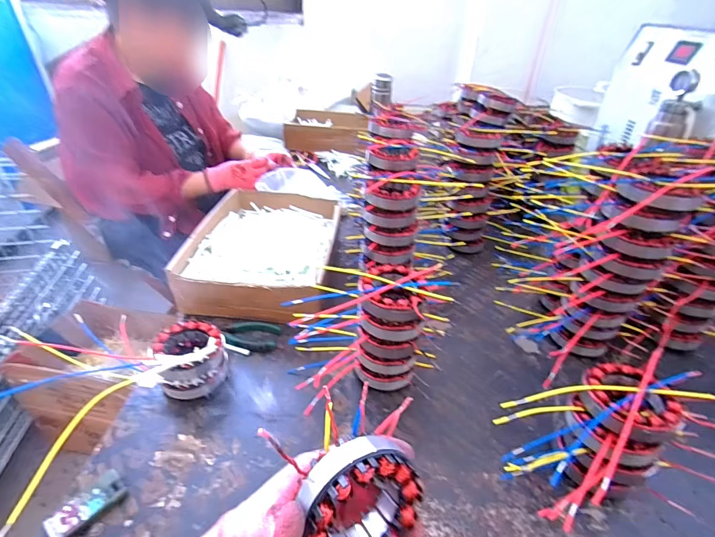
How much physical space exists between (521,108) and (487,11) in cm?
82.6

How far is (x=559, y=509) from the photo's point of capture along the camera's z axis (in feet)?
1.147

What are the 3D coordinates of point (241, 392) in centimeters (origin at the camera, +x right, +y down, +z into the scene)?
(-16.0, 17.0, 50.5)

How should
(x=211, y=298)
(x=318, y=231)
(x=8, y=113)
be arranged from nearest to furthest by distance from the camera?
(x=211, y=298), (x=318, y=231), (x=8, y=113)

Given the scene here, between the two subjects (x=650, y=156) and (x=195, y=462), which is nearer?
(x=195, y=462)

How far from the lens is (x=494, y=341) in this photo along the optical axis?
610 mm

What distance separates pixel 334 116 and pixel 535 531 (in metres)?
1.321

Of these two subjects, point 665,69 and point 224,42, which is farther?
point 224,42

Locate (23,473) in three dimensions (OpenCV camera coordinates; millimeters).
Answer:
(-807, 494, 890)

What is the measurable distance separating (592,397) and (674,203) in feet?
0.824

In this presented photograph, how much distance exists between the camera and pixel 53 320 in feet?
3.397

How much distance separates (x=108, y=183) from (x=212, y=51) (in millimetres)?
1176

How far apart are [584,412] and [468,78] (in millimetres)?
1408

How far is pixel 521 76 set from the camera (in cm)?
143.0

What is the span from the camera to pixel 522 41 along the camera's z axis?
140.0 cm

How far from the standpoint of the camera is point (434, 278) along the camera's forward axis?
0.715m

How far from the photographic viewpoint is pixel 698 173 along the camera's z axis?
1.474 ft

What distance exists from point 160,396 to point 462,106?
869mm

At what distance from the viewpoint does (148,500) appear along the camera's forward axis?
1.275 ft

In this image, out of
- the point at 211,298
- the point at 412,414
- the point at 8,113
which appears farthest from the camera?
the point at 8,113

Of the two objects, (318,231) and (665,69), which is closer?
(318,231)

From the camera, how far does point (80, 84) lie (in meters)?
0.784

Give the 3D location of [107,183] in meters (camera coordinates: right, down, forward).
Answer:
(-0.612, -0.208, 0.902)
